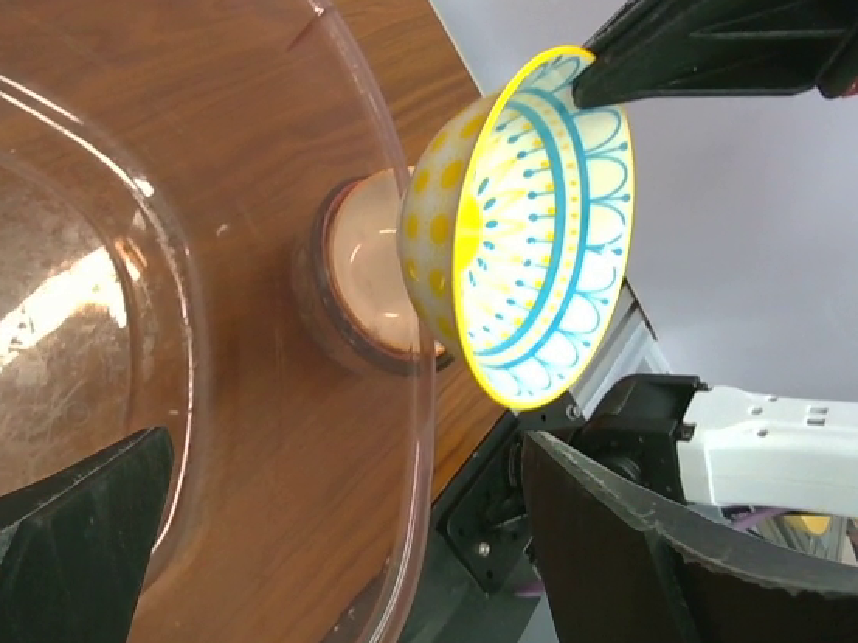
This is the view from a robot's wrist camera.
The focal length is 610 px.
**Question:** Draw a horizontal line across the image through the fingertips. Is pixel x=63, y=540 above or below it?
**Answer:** below

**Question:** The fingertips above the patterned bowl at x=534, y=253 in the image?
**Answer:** no

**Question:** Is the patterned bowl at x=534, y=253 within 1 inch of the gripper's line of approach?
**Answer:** no

